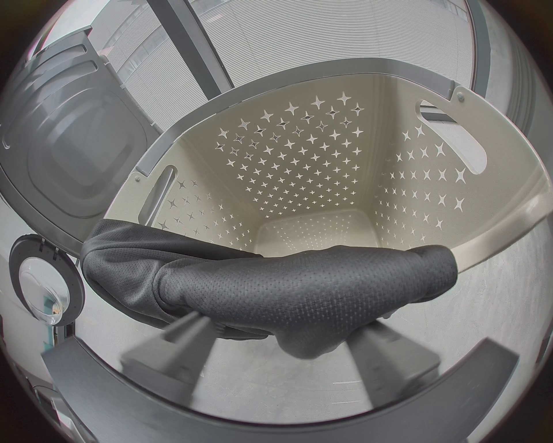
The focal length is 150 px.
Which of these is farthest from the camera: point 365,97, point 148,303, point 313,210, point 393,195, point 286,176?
point 313,210

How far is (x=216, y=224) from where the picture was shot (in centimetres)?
29.3

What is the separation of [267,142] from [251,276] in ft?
0.789

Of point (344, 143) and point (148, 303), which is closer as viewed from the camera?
point (148, 303)

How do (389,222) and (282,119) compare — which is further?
(389,222)

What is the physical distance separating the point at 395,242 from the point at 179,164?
0.416 meters

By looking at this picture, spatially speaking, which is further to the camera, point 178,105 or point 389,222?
point 178,105

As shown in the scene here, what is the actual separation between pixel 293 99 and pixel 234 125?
0.335 ft

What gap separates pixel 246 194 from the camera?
0.352 metres

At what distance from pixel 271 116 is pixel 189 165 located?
0.534 feet

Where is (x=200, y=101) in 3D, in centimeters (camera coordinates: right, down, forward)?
(-36.9, -57.6, 54.6)

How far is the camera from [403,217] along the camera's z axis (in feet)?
0.669

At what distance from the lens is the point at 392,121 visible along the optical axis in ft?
0.521

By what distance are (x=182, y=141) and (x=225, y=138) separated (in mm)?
75

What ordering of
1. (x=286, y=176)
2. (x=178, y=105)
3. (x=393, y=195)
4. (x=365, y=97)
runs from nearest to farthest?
(x=365, y=97) < (x=393, y=195) < (x=286, y=176) < (x=178, y=105)

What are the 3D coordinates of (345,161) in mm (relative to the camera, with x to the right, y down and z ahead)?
(132, -116, 263)

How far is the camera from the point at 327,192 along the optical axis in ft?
1.133

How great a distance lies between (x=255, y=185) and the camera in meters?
0.334

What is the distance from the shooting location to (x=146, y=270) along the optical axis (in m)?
0.075

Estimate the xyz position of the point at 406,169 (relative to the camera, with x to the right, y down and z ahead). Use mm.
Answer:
(194, -77, 172)

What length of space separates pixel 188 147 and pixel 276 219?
11.69 inches

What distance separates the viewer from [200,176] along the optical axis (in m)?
0.255

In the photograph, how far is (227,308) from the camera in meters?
0.059
